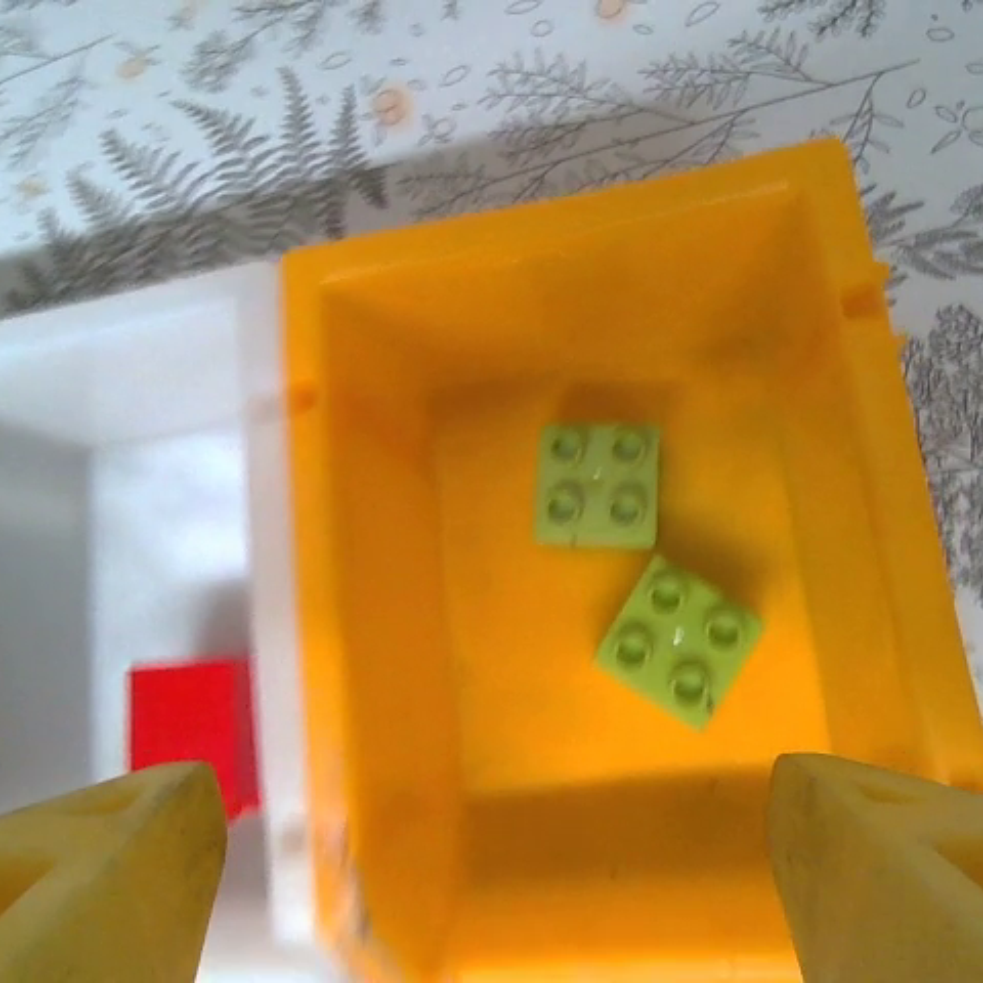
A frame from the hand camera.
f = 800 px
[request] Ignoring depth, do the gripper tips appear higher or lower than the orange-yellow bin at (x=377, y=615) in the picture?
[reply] Lower.
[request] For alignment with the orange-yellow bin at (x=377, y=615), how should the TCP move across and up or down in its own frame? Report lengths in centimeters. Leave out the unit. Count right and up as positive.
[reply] -2.4, -2.9
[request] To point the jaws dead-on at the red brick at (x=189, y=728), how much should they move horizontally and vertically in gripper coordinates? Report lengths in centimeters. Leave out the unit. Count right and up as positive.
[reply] -7.9, -7.4
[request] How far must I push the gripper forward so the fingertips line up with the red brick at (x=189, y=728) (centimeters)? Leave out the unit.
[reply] 9.5
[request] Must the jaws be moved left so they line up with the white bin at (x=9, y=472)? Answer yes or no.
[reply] Yes.
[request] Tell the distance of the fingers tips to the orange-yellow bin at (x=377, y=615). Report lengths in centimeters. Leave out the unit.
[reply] 8.9
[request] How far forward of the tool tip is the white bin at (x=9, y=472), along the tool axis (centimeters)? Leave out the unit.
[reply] 14.6
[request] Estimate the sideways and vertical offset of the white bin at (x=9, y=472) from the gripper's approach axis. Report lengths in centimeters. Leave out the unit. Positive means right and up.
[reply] -14.0, -2.2
